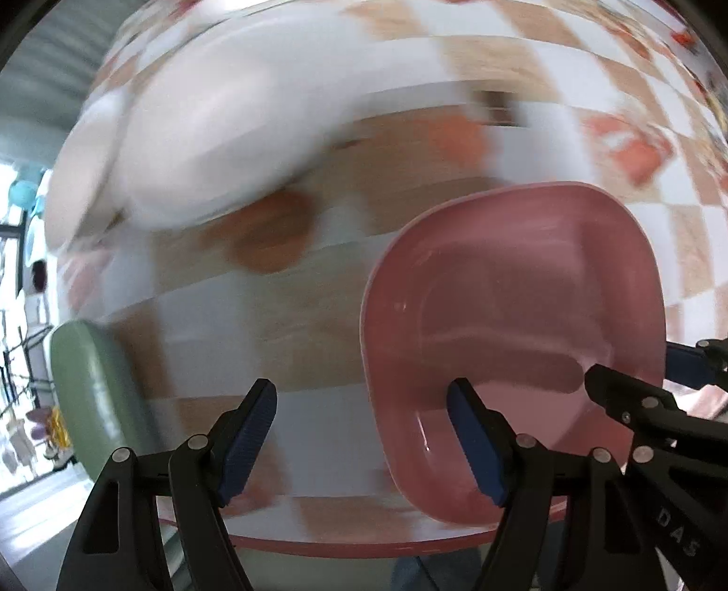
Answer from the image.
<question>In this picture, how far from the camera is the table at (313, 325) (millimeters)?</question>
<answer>140 millimeters</answer>
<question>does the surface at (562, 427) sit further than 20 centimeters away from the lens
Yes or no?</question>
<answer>No</answer>
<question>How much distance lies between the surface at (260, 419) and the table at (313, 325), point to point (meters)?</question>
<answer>0.057 meters</answer>
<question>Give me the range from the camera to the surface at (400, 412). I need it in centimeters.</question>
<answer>11.8 centimeters</answer>
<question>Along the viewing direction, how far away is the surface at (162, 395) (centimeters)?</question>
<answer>15.5 centimeters</answer>
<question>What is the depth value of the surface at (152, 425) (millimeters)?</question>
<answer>156 millimeters</answer>
